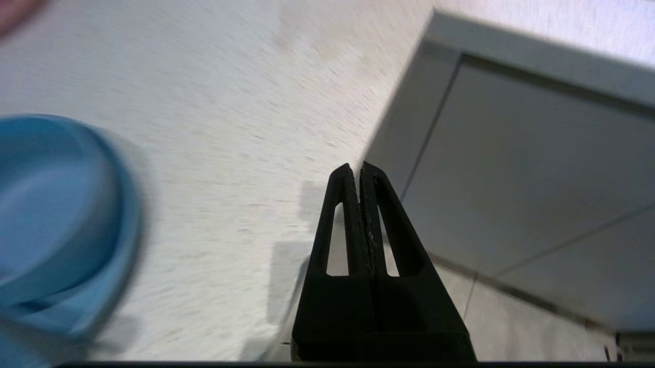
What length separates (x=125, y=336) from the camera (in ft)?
0.692

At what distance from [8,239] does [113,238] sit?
0.074m

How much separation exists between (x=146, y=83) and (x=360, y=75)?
0.201 metres

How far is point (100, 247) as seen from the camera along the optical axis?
0.683ft

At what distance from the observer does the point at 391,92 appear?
0.960 ft

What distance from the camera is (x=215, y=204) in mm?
249

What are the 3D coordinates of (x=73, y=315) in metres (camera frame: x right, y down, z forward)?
(-0.153, 0.076, 0.198)

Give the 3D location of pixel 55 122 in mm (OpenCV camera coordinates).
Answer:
(-184, -46, 221)

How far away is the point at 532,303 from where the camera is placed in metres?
0.996

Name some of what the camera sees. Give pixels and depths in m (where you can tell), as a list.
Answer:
- pale blue bowl (56, 215)
- white countertop (215, 127): 0.281 m

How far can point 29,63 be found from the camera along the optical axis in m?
0.325

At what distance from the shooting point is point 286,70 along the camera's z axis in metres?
0.309

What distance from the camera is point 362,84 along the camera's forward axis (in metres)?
0.297

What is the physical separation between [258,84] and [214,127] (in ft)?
0.191

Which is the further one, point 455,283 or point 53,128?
point 455,283

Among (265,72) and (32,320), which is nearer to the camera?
(32,320)

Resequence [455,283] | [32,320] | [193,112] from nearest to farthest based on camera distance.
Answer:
[32,320] → [193,112] → [455,283]

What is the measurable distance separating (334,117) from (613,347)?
1.136 metres
